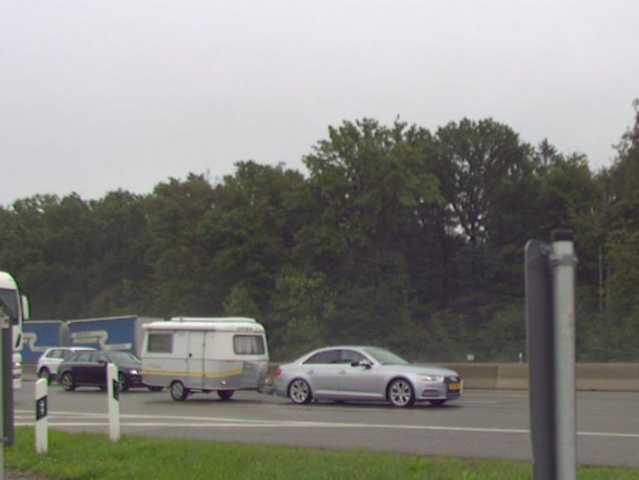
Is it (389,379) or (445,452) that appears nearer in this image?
(445,452)

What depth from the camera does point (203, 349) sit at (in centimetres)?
2221

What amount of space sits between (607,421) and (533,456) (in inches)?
242

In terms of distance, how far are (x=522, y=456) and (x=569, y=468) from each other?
1035mm

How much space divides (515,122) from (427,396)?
56.2 ft

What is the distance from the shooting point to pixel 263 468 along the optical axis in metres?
9.01

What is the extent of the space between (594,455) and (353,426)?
5680mm

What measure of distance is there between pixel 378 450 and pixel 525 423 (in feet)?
16.4

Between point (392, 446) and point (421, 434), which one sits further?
point (421, 434)

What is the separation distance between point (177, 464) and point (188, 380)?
1273cm

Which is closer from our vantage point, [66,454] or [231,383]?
[66,454]

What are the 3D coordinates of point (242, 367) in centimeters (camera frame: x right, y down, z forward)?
(-198, 328, 2266)

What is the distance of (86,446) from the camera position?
1108cm

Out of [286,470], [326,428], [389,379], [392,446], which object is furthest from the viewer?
[389,379]

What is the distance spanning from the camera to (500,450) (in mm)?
9387

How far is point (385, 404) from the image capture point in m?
18.9

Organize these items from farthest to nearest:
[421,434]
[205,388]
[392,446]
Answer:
1. [205,388]
2. [421,434]
3. [392,446]

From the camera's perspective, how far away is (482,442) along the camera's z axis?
10.4 meters

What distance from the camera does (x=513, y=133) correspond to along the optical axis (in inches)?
99.0

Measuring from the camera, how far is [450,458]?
8620 mm

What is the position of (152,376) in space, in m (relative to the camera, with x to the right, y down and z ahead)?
(-4.38, 3.54, 22.97)

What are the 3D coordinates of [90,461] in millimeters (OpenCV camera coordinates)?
(-2648, 2525, 10091)

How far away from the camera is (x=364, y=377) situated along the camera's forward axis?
18825 mm
